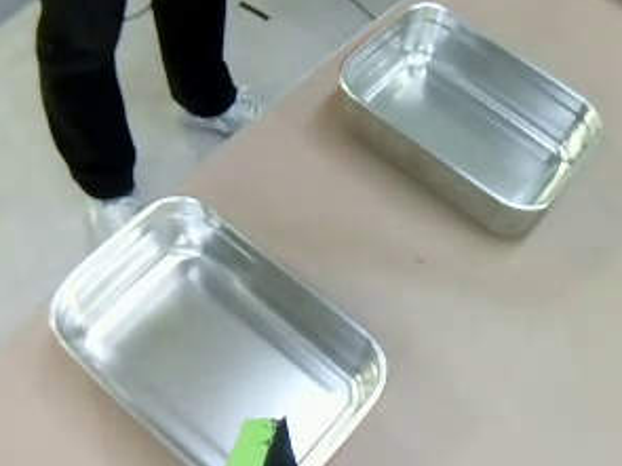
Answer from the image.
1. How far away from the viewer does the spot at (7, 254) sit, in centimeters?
Roughly 151.5 centimeters from the viewpoint.
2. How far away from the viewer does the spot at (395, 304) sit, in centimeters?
Roughly 51.9 centimeters from the viewpoint.
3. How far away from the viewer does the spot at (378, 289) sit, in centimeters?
Roughly 52.3 centimeters from the viewpoint.
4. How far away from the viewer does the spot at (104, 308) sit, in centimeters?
Roughly 47.0 centimeters from the viewpoint.
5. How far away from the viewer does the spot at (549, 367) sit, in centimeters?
Roughly 50.4 centimeters from the viewpoint.
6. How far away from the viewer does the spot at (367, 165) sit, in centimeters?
Roughly 57.1 centimeters from the viewpoint.
